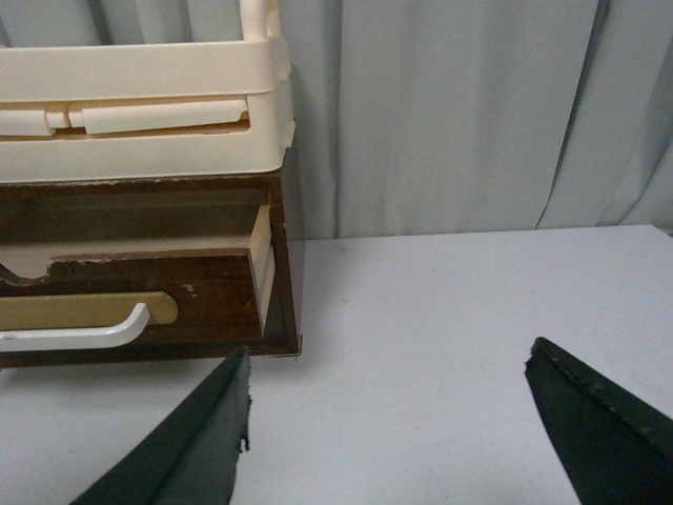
Would you say point <209, 458> is behind point <259, 430>, depth-wise, from the camera's view? (Y/N) Answer: N
Tell me how far into the scene point <33, 134> sits, measured from the camera. Answer in cm. Round it. Reply in plain English. Answer: The depth is 34 centimeters.
How far is point <239, 107> from me, looking through this camera, in cm? Round it. Reply in plain English. Answer: Its depth is about 34 centimeters.
